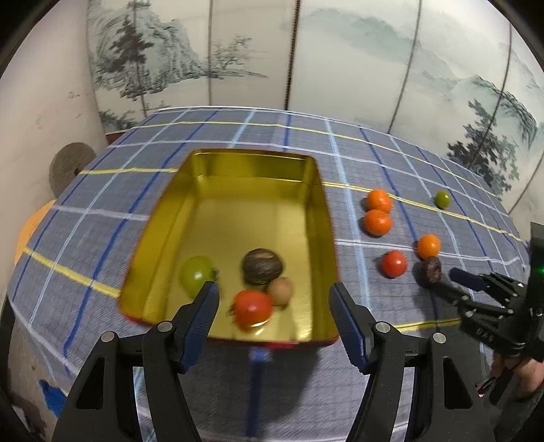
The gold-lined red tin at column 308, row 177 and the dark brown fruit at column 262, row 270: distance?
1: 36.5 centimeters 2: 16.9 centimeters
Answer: 2
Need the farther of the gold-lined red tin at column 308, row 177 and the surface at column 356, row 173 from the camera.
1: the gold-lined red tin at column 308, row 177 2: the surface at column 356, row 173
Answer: 2
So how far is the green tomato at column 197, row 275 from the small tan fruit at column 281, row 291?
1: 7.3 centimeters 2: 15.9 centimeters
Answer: 1
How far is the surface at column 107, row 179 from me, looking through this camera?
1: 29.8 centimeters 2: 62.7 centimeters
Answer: 1
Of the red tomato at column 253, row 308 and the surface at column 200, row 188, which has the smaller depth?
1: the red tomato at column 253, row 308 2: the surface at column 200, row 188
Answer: 1
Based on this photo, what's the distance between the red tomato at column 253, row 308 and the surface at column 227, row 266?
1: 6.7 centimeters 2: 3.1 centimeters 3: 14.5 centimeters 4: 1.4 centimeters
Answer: 1
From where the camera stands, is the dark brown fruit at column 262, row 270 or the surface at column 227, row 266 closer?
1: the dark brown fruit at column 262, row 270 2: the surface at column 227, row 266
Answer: 1
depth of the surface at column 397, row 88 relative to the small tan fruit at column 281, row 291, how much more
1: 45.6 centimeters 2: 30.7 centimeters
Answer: 1
